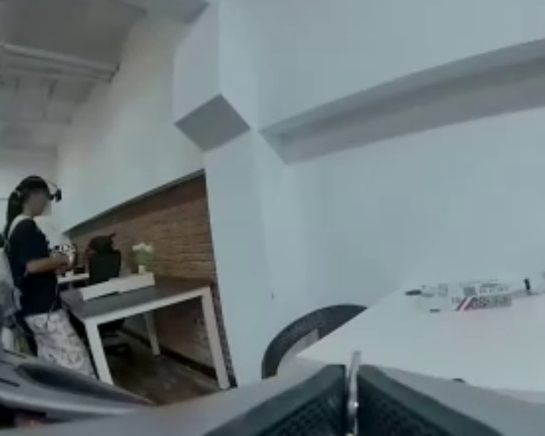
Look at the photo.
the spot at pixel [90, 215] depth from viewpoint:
12.4 ft
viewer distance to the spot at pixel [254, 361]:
4.6 ft
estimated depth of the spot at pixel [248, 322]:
4.6 ft
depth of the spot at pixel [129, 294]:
6.3 ft
